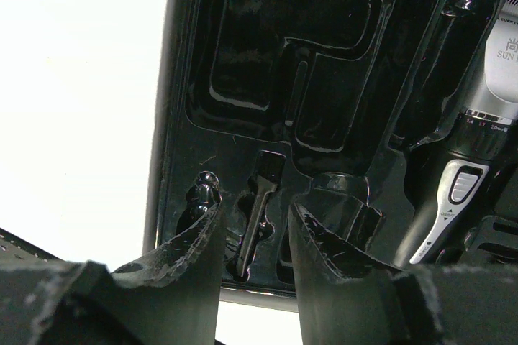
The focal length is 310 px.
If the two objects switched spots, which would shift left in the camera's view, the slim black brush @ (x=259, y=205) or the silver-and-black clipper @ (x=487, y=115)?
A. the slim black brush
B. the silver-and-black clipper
B. the silver-and-black clipper
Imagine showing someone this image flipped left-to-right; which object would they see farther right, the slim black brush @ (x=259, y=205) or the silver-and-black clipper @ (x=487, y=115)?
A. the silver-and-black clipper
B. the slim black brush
B. the slim black brush
